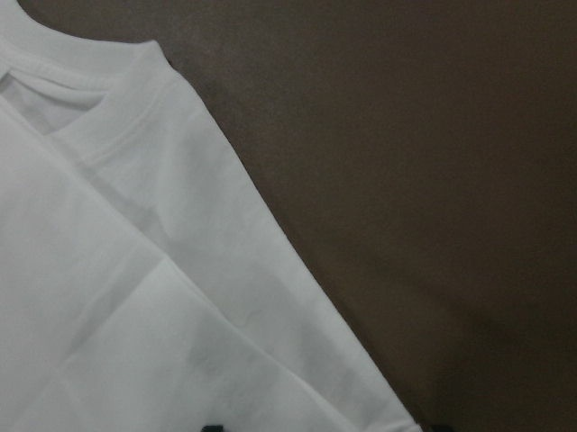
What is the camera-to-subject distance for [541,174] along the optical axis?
0.16 metres

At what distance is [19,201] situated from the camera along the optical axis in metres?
0.19

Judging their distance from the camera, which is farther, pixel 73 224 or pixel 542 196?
pixel 73 224

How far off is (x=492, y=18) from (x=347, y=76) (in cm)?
6.6

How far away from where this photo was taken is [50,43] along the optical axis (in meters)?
0.21

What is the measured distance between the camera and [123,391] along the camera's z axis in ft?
0.54

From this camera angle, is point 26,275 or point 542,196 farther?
point 26,275

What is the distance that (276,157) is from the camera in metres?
0.18

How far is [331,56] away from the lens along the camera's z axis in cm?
18.7

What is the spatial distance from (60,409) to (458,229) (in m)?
0.17

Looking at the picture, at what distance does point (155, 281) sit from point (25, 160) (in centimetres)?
9.1

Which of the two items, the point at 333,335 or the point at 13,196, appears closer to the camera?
the point at 333,335

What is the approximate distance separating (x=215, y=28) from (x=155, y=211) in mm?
93

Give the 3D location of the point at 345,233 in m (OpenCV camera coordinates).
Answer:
(0.023, 0.008, 0.168)

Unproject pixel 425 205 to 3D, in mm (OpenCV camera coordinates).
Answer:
(54, -4, 165)

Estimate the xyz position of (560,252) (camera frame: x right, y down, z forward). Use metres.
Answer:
(0.100, 0.014, 0.153)

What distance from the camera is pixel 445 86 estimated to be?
0.575 ft

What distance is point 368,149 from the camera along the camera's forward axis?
174mm

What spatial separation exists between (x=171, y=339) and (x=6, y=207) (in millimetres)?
104

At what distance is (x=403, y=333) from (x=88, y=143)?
0.16 metres

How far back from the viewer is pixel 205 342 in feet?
0.54
